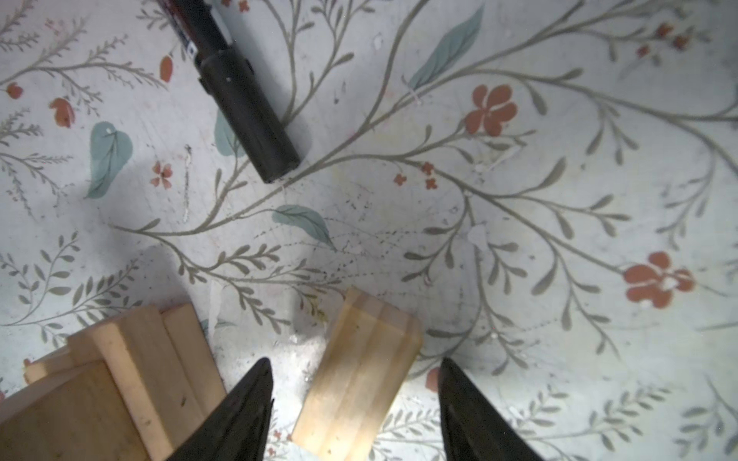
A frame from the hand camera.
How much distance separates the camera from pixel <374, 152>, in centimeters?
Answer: 9.1cm.
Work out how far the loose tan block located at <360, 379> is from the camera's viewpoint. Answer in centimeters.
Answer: 9.1cm.
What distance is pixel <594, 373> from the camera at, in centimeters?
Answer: 9.2cm.
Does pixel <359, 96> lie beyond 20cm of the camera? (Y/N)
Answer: N.
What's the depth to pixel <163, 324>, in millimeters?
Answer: 100mm.
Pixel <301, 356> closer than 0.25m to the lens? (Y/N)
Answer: Y.
